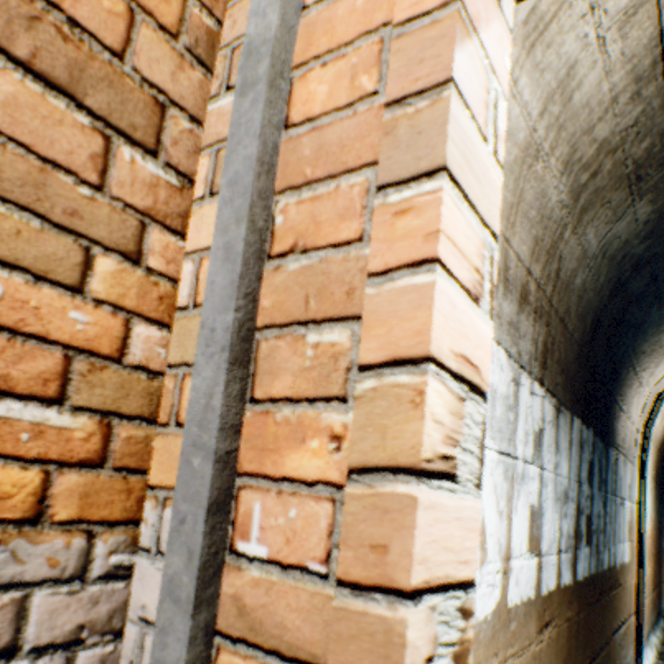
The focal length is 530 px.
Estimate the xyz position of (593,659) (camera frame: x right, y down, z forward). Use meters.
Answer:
(1.55, 1.94, 2.93)

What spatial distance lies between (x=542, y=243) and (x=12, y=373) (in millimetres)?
1886

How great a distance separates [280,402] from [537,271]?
1.65 m

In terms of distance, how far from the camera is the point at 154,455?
28.9 inches

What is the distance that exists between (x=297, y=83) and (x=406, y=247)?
0.38 m

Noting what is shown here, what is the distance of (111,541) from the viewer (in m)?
0.67

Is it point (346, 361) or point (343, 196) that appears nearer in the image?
point (346, 361)

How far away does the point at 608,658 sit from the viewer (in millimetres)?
3384

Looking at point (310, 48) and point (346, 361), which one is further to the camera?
point (310, 48)

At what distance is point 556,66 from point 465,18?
1.23 m

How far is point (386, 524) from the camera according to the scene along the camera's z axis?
1.62 ft

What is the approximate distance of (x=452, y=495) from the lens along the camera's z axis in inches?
21.8

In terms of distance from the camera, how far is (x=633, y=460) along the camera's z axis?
4812 millimetres

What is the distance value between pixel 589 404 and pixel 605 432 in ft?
2.15

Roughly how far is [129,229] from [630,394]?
4440 millimetres

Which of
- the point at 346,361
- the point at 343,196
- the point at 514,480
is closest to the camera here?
the point at 346,361

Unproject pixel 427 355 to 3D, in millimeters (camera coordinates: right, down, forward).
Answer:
(94, 26, 529)

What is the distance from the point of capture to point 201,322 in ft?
2.36

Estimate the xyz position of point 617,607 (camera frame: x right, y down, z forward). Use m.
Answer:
(2.12, 2.06, 3.76)

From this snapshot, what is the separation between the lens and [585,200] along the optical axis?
2249 millimetres

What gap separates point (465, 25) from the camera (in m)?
0.66

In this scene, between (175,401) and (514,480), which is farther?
(514,480)

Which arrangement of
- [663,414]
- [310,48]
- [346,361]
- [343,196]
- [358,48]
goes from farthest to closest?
[663,414]
[310,48]
[358,48]
[343,196]
[346,361]
